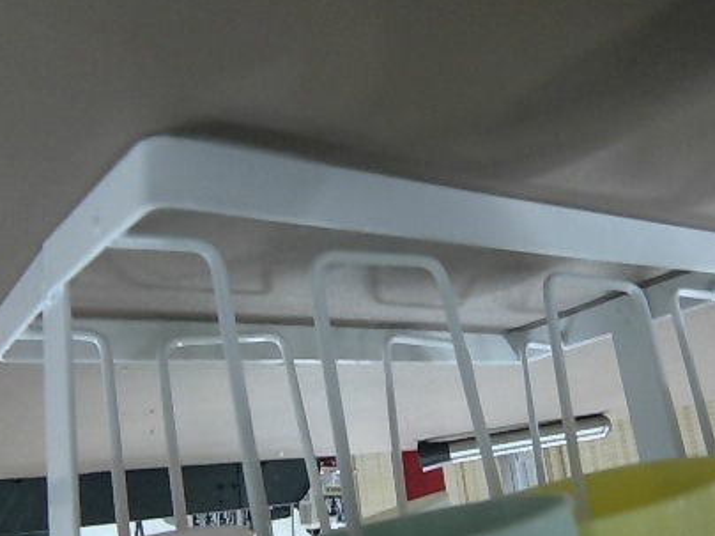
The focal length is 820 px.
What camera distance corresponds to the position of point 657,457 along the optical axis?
0.31 m

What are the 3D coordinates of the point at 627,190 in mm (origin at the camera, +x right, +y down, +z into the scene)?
(73, -21, 220)

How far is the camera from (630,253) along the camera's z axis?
23.4 cm

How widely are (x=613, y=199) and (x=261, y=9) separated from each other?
0.13m

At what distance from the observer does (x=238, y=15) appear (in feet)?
0.42

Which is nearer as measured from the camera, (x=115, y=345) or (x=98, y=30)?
(x=98, y=30)

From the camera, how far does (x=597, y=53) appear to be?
5.92 inches

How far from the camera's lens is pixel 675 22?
5.61 inches

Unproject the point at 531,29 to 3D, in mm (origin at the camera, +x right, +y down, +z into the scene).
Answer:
(29, -40, 140)

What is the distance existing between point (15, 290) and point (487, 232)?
0.433ft

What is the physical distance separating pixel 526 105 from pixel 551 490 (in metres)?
0.12

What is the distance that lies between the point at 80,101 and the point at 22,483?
2.173 feet

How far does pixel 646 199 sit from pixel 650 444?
126mm

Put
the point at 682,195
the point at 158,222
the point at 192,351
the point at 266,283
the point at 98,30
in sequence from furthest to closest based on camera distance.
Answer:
the point at 192,351 > the point at 266,283 > the point at 682,195 > the point at 158,222 > the point at 98,30

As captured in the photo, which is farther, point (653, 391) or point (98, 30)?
point (653, 391)

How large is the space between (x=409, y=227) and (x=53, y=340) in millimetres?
90

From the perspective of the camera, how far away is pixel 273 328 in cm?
31.0

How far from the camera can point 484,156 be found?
188mm

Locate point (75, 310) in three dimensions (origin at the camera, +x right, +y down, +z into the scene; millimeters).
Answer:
(-89, 14, 264)

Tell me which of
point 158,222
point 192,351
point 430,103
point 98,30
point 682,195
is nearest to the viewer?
point 98,30

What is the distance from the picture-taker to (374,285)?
0.28 meters

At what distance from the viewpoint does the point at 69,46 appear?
0.13 meters
